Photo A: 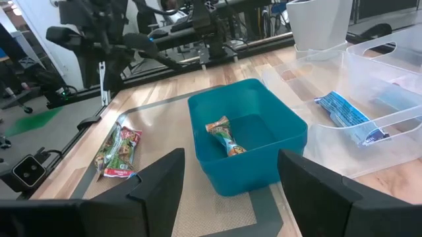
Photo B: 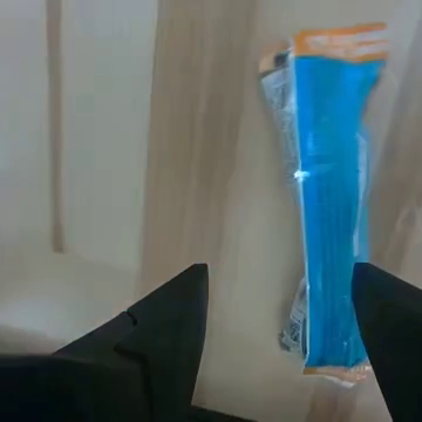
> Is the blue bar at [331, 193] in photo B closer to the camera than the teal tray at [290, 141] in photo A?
Yes
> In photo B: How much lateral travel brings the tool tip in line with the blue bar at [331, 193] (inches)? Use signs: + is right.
0.7
